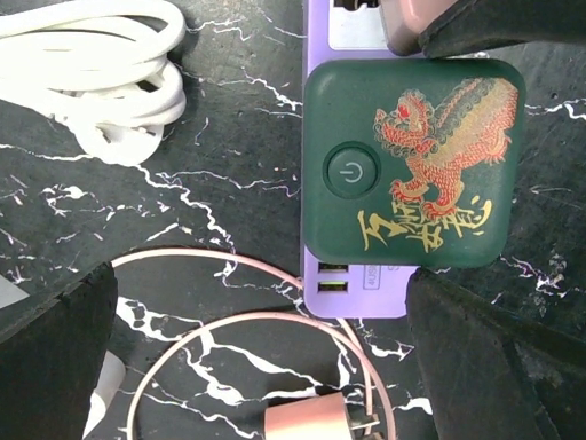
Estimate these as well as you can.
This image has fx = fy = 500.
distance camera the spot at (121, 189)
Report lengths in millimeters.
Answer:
Roughly 227 mm from the viewpoint.
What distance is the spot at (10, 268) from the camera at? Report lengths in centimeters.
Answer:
Maybe 23.9 cm.
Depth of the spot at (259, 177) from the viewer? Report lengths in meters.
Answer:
0.226 m from the camera.
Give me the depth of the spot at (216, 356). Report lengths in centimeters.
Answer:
I'd say 25.8 cm.
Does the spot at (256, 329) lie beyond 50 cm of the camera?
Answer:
No.
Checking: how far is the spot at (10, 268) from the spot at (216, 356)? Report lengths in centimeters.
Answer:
They're about 11.3 cm apart.
